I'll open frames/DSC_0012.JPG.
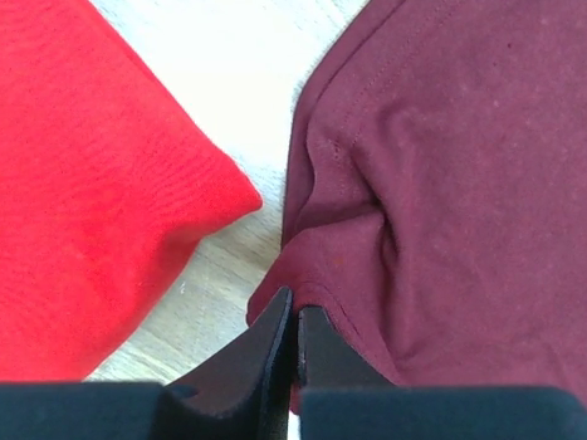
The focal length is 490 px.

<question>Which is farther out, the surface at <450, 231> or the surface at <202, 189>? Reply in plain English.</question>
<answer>My answer is the surface at <450, 231>.</answer>
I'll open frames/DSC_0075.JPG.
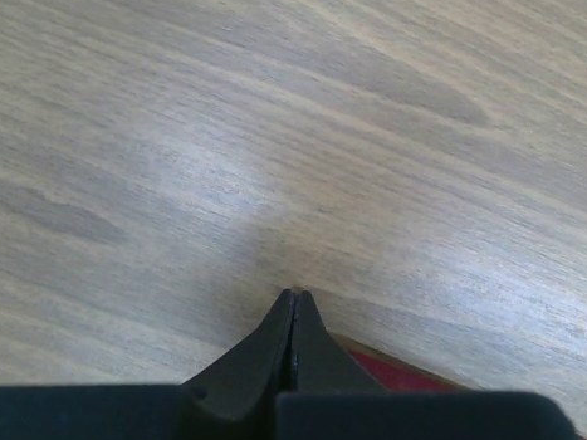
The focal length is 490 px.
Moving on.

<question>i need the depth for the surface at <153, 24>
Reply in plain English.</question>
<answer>About 14.7 centimeters from the camera.</answer>
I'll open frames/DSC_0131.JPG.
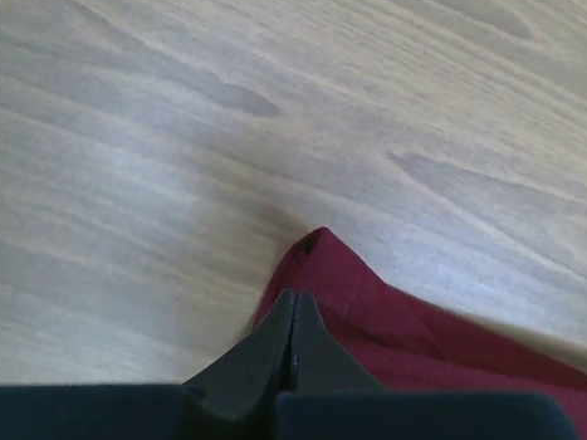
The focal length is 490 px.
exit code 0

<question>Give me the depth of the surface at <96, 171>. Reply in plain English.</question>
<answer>Roughly 19.3 centimeters.</answer>
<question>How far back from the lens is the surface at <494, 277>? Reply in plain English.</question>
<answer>Around 21.9 centimeters.</answer>
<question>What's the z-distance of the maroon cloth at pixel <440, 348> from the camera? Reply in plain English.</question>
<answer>Close to 22.1 centimeters.</answer>
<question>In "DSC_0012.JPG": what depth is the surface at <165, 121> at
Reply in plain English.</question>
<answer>Depth: 17.3 centimeters.</answer>
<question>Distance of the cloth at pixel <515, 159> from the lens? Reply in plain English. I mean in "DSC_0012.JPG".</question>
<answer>The depth is 22.6 centimeters.</answer>
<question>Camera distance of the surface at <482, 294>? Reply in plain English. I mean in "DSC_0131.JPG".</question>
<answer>Estimated at 21.9 centimeters.</answer>
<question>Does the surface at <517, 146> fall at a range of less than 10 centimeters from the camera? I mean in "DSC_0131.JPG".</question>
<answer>No</answer>
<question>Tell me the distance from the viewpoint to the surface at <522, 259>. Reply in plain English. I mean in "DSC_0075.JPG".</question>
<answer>I'd estimate 15.0 centimeters.</answer>
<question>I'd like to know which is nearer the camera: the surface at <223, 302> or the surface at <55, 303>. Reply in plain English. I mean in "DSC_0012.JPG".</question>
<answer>The surface at <55, 303>, it seems.</answer>
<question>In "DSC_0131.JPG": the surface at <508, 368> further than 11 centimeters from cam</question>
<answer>Yes</answer>
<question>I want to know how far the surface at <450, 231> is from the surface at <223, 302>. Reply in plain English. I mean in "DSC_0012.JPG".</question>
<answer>My estimate is 10.6 centimeters.</answer>
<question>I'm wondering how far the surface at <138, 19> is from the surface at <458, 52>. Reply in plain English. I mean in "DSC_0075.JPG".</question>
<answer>Just about 9.4 centimeters.</answer>
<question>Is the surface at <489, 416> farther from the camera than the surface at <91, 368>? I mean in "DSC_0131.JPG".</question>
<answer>No</answer>
